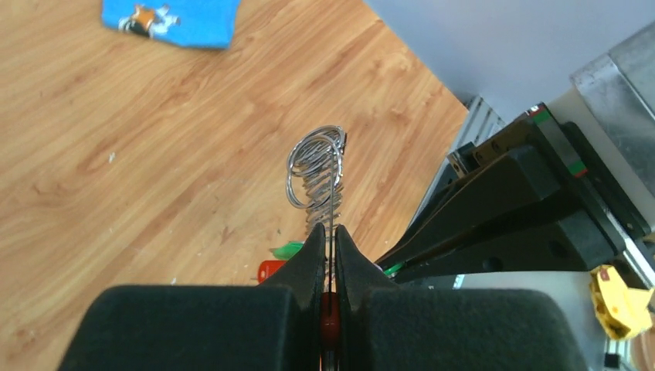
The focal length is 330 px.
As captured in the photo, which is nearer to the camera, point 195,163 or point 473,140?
point 195,163

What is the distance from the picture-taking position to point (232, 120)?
442mm

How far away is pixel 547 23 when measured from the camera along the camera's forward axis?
1.855ft

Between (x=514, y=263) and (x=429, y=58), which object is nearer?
(x=514, y=263)

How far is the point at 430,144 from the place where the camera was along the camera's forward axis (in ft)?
1.99

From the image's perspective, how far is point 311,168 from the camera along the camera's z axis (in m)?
0.16

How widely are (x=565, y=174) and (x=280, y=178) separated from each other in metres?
0.36

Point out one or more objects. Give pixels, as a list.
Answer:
- keyring (332, 182)

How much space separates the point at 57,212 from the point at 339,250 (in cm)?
35.0

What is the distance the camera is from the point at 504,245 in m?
0.14

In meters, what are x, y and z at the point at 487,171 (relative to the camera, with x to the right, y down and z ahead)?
(0.065, -0.007, 0.139)

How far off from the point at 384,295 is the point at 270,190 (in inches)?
16.28

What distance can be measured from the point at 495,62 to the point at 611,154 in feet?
2.08

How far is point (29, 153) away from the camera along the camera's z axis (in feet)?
1.09

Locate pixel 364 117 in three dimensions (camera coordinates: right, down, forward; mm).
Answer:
(52, -118, 553)

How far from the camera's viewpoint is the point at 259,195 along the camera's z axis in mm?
430

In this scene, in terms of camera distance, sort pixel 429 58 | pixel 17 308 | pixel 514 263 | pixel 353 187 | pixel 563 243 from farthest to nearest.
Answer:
pixel 429 58
pixel 353 187
pixel 17 308
pixel 514 263
pixel 563 243

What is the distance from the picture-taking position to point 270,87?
1.593 feet
